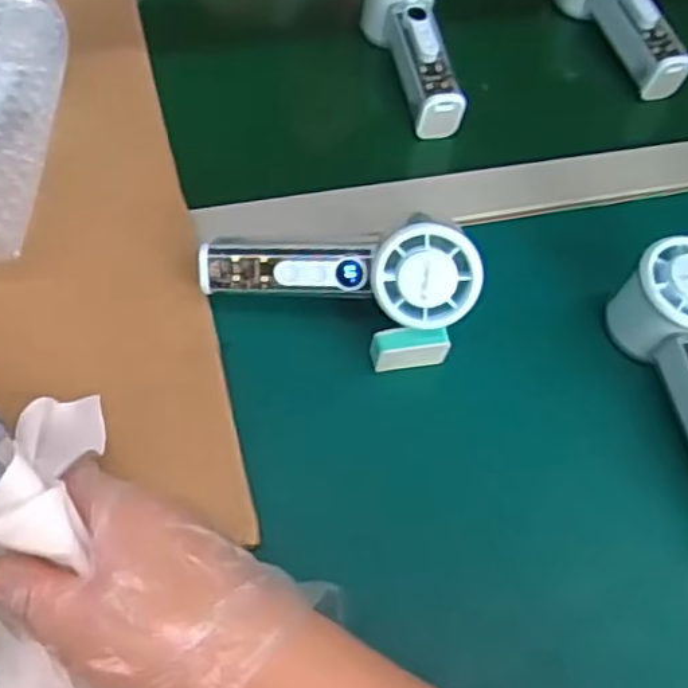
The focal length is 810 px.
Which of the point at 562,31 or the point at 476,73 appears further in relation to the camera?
the point at 476,73

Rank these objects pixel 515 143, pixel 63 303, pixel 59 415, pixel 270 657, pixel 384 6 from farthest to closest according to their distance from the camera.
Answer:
1. pixel 515 143
2. pixel 384 6
3. pixel 63 303
4. pixel 59 415
5. pixel 270 657

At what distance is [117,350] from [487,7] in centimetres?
49.2

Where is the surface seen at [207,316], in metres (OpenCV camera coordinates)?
(-0.078, -0.016, 0.454)

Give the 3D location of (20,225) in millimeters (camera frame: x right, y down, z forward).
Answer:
(-175, -64, 427)

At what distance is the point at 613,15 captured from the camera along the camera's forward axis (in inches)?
24.27

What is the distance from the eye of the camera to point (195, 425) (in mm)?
418

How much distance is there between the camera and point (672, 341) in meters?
0.448

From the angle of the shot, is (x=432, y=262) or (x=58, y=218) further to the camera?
(x=58, y=218)

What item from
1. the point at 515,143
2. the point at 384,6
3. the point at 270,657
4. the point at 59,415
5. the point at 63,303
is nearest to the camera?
the point at 270,657

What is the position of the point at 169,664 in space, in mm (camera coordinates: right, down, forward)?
(-59, 108, 280)

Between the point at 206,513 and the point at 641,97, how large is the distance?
44.9cm

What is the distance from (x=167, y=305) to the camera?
1.491ft

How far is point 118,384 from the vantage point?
424mm

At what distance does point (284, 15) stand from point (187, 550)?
1286 mm

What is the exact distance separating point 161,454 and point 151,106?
10.48 inches

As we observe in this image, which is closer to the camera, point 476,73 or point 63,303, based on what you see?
point 63,303

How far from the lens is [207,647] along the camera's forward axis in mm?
282

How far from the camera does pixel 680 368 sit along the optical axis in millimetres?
442

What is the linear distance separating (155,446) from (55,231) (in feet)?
0.493

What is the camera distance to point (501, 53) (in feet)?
2.354

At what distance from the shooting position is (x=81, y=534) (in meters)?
0.314
